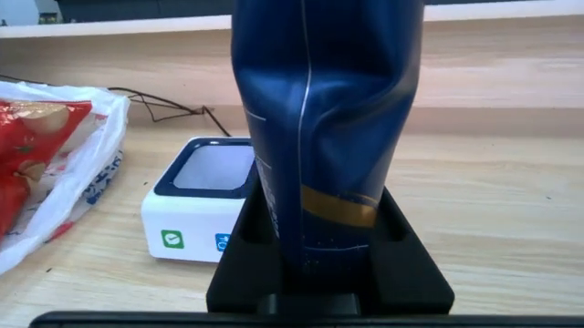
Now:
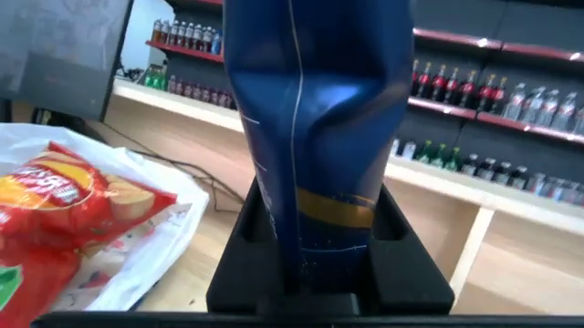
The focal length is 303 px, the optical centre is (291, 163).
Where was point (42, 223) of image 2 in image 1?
out of view
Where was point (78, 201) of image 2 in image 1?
out of view
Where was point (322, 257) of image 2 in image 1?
on the gripper
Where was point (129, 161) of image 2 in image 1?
[32, 90]
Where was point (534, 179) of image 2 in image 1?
hidden
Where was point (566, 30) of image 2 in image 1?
out of view
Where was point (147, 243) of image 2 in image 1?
[82, 148]
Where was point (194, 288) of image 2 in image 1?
[145, 175]
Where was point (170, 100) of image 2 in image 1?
[56, 26]
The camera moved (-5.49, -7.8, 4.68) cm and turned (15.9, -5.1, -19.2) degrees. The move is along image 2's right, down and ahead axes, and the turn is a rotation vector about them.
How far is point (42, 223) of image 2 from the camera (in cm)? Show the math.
Same point in image 1: out of view, so can't triangulate
Estimated depth: about 24.7 cm
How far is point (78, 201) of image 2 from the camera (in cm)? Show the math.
Same point in image 1: out of view, so can't triangulate
Estimated depth: about 26.9 cm
